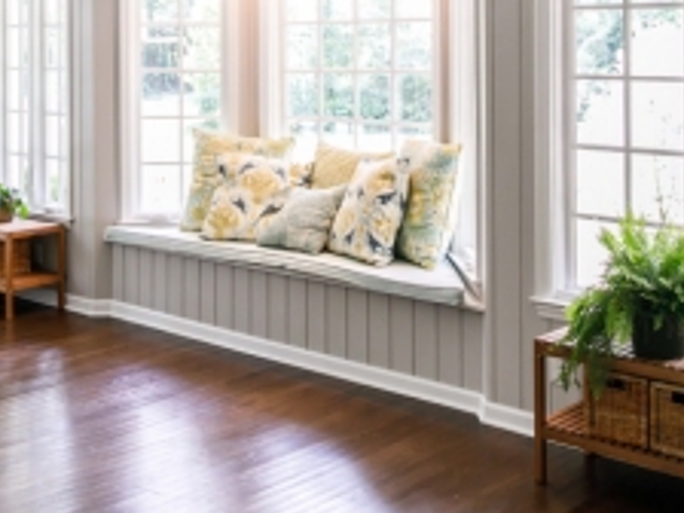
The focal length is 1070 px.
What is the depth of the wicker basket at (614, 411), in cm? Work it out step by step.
Opposite edges: (617, 374), (617, 443)
True size ≈ 23.5 cm
Size in pixels = 443 - 374 = 69 px
Distance from the camera = focal length * true size / size in pixels = 1070 * 23.5 / 69 = 364.4 cm
